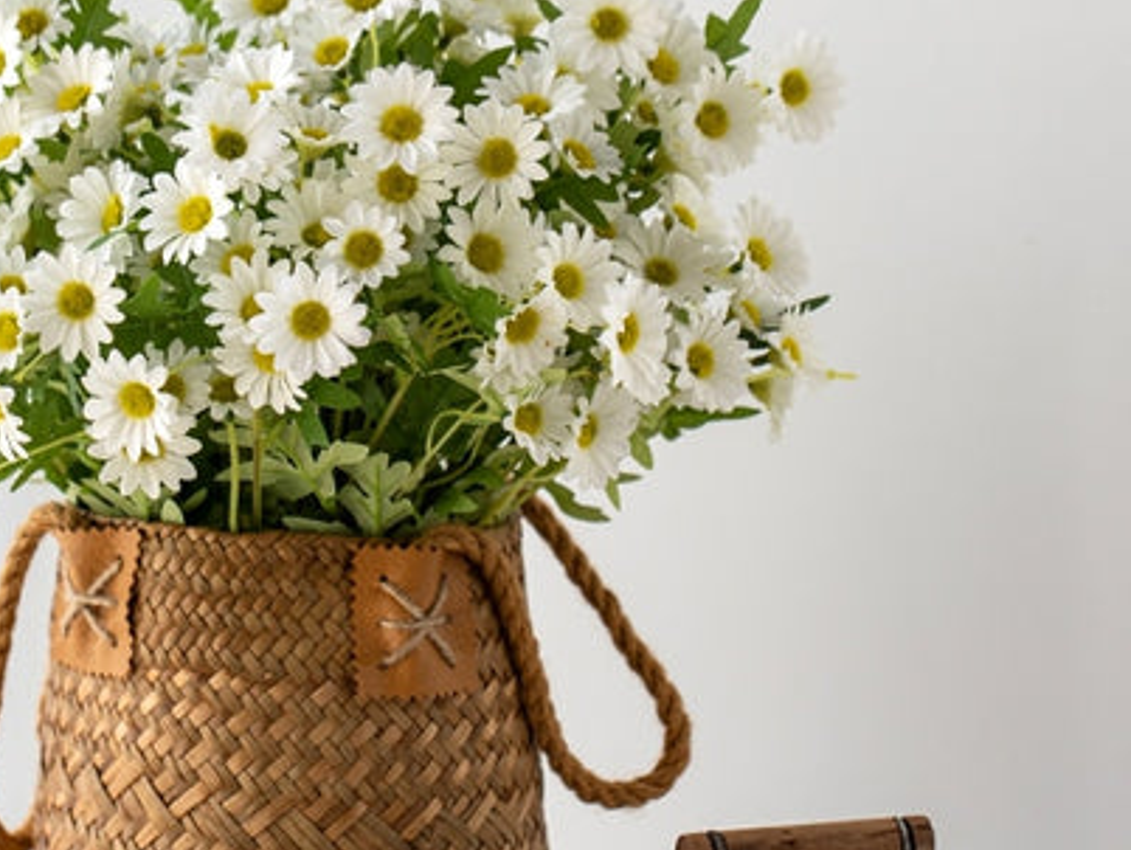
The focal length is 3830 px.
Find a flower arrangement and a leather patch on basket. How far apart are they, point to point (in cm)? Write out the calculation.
Flower arrangement: pixel (268, 220), depth ≈ 154.0 cm
Leather patch on basket: pixel (412, 623), depth ≈ 157.5 cm
Difference in the image plane ≈ 17.4 cm
Depth difference = 157.5 − 154.0 = 3.5 cm
Total distance = √(difference in the image plane² + depth difference²) = √(17.4² + 3.5²) = 17.7 cm
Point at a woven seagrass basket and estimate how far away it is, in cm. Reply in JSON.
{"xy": [288, 840], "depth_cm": 157.7}
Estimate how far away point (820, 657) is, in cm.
190.4
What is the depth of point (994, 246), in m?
1.838
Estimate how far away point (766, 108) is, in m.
1.591
